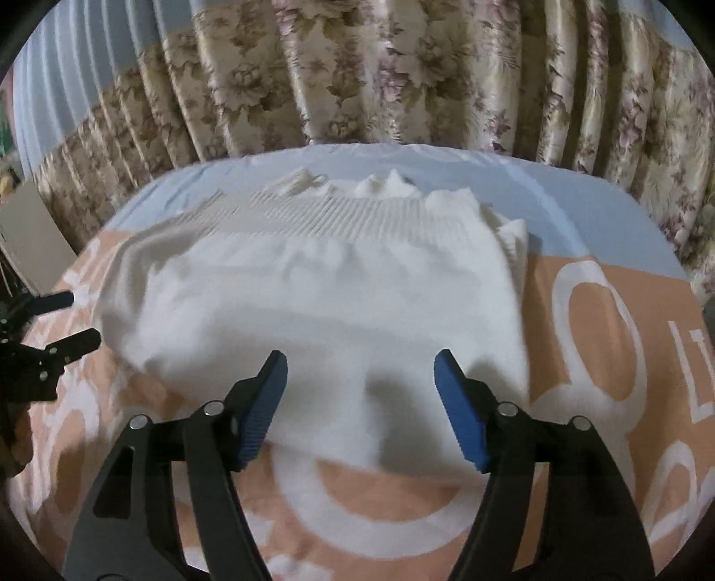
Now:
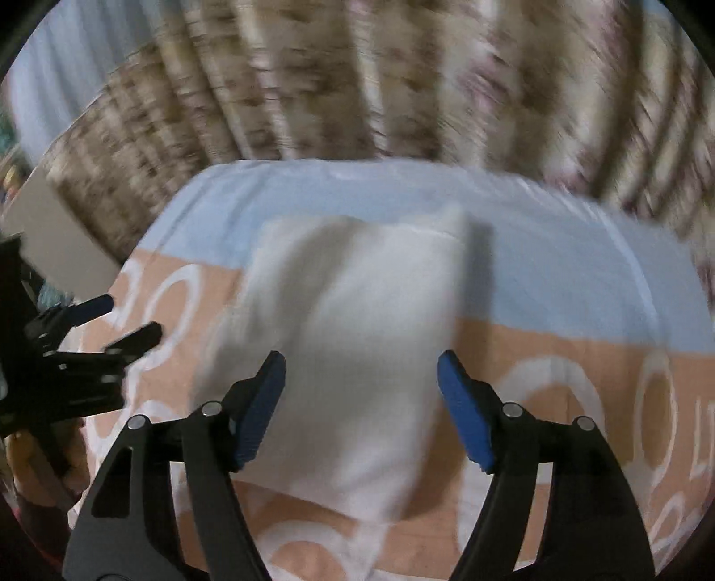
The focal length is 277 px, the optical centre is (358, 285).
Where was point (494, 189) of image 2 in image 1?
[383, 153]
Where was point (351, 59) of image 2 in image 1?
[288, 76]
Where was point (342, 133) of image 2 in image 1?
[284, 144]
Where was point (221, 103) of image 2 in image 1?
[186, 121]
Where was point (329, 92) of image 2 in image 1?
[271, 107]
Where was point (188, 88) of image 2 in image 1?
[159, 107]
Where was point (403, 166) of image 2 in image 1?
[309, 149]
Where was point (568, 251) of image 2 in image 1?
[449, 184]
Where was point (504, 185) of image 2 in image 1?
[395, 150]
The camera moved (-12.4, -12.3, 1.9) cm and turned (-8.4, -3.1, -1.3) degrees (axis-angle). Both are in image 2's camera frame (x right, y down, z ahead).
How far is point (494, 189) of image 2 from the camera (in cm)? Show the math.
Match in image 1: (383, 153)
Lens distortion: too large to triangulate
Depth by eye ≈ 33.4 cm
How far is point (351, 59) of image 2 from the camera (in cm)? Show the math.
Match in image 1: (288, 76)
Lens distortion: too large to triangulate
Depth by eye ≈ 45.7 cm
